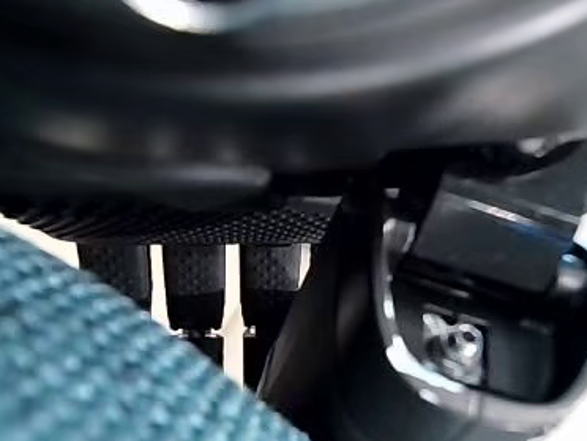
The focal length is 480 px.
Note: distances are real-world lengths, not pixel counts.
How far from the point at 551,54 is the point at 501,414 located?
0.043 m

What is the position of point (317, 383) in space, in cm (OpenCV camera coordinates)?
(0.4, 2.5, 7.0)

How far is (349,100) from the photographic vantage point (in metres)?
0.054

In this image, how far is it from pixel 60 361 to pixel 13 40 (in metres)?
0.045

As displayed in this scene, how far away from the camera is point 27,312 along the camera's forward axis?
0.079 m

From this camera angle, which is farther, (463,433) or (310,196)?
(310,196)

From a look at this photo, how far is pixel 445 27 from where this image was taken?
0.190 feet

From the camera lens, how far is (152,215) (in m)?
0.095

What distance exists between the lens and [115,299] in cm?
8.9

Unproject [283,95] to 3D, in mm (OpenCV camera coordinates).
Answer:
(-1, -16, 65)

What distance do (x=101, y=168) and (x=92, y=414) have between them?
38mm

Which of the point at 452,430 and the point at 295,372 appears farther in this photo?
the point at 295,372

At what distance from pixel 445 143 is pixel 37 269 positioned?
73mm

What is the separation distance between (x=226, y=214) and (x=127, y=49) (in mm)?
40

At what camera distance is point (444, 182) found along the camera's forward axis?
77 mm

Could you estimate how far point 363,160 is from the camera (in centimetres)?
7.7

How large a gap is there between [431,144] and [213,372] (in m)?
0.053

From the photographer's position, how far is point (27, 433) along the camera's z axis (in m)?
0.064

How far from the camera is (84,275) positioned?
0.092 meters

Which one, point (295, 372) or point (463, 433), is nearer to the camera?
point (463, 433)

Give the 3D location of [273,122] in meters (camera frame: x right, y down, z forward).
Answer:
(-0.003, -0.014, 0.071)
